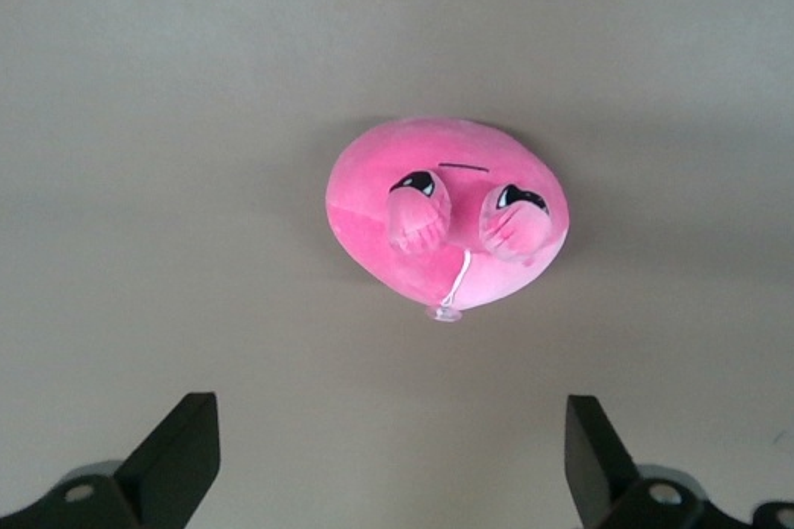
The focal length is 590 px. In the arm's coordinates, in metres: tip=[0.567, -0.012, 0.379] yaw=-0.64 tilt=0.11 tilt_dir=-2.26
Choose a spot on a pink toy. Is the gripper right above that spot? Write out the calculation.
Pink toy: pixel (443, 207)
Where the gripper would land: (414, 246)
Error right in the image ≈ 0.019 m
Error up in the image ≈ 0.020 m
Image right, in the arm's axes = (cos(yaw), sin(yaw)) = (cos(-0.64), sin(-0.64)) = (0.802, -0.597)
Image up, in the arm's axes = (-sin(yaw), cos(yaw)) = (0.597, 0.802)
Move = error right × image right + error up × image up = 0.019 × (0.802, -0.597) + 0.020 × (0.597, 0.802) = (0.027, 0.005) m
Target = tip + move = (0.567, -0.012) + (0.027, 0.005) = (0.594, -0.007) m
Distance to move = √(0.027² + 0.005²) = 0.027 m
Lined up (within 0.02 m)? 0.027 ≥ 0.02, so no
